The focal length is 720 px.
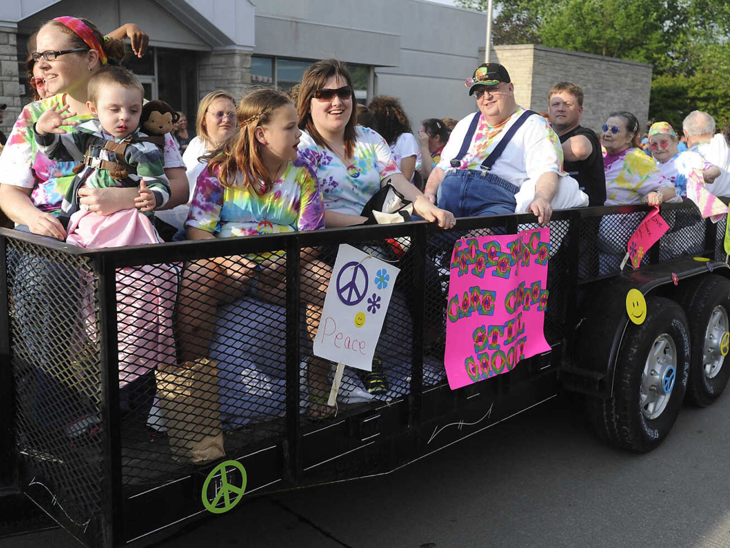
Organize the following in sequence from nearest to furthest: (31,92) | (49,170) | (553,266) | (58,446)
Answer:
(58,446)
(49,170)
(553,266)
(31,92)

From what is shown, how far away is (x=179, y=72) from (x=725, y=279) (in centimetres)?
1233

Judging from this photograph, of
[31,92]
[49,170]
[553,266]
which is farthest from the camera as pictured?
[31,92]

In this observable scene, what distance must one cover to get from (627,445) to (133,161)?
9.66 ft

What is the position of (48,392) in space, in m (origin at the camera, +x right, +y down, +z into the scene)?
(-0.99, 0.37, 2.24)

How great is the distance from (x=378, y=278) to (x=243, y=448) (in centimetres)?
78

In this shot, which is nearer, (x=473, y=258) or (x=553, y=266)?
(x=473, y=258)

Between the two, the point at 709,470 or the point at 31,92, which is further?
the point at 31,92

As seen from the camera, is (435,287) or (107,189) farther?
(435,287)

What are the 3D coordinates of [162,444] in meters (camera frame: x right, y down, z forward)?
(-0.64, 0.54, 2.28)

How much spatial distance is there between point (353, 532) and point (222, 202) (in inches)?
63.8

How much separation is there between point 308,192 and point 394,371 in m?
0.80

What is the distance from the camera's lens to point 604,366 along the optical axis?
144 inches

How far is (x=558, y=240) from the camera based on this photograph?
3.59 meters

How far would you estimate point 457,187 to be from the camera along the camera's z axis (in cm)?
394

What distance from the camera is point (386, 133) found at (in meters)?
5.89

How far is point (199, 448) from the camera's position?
7.45ft

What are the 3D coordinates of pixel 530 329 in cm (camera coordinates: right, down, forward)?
(78, 26, 342)

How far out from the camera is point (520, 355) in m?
3.37

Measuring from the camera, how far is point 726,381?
4.94 meters

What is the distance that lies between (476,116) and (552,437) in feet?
6.52

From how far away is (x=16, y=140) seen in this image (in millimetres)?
2803

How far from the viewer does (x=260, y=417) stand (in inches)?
97.5
